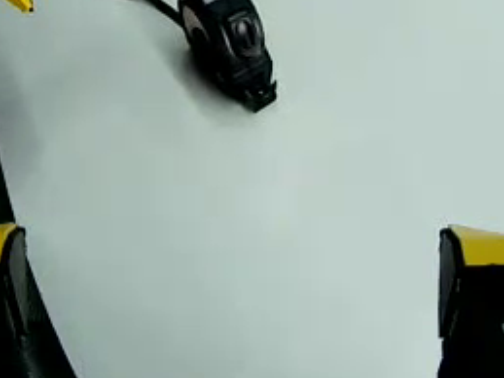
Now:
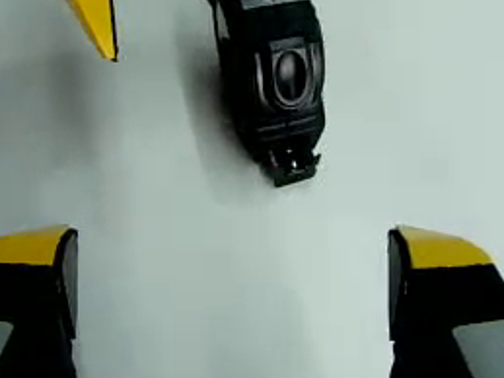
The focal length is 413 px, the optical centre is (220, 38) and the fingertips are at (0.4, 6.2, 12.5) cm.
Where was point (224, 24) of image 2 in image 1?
[194, 18]
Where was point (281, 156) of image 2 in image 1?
[252, 91]
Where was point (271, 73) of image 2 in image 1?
[233, 34]
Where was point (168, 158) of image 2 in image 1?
[178, 116]
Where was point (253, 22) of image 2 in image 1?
[215, 8]
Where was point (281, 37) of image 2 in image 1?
[233, 13]
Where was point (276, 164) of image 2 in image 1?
[251, 97]
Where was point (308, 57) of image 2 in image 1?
[251, 21]
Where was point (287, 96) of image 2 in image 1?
[246, 47]
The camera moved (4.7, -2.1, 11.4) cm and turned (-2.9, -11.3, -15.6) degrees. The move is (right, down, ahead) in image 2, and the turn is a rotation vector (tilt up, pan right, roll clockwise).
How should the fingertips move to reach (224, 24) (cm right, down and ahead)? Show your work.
Same point in image 1: (194, 18)
Lens distortion: small
Corrected for the turn = (194, 18) rotated by (2.9, 11.3, 15.6) degrees = (284, 2)
Shift in x = 284 - 224 = 60 px
Pixels from centre = 284 - 220 = 64 px
Depth = (focal length * move right - pixels from centre * move ahead) / shift = (413 * 4.7 - 64 * 11.4) / 60 = (1941.1 - 729.6) / 60 = 1211.5 / 60 = 20.2 cm
Right of the camera = (x - centre x) * depth / focal length = (224 - 220) * 20.2 / 413 = 0.2 cm
Down from the camera = (y - centre y) * depth / focal length = (24 - 38) * 20.2 / 413 = -0.7 cm
Offset = (right, down, depth) - fingertips = (0.2, -0.7, 20.2) - (0.4, 6.2, 12.5) = (-0.2, -6.9, 7.7) cm
Would closing now pinch that exact spot? no
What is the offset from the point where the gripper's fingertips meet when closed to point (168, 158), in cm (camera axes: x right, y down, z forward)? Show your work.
Same point in image 1: (178, 116)
Lens distortion: small
Corrected for the turn = (178, 116) rotated by (2.9, 11.3, 15.6) degrees = (242, 91)
Shift in x = 242 - 168 = 74 px
Pixels from centre = 242 - 220 = 22 px
Depth = (focal length * move right - pixels from centre * move ahead) / shift = (413 * 4.7 - 22 * 11.4) / 74 = (1941.1 - 250.8) / 74 = 1690.3 / 74 = 22.8 cm
Right of the camera ≈ -3.0 cm
Down from the camera ≈ 6.9 cm
Offset = (right, down, depth) - fingertips = (-3.0, 6.9, 22.8) - (0.4, 6.2, 12.5) = (-3.4, 0.7, 10.3) cm
Would closing now pinch that exact spot? no
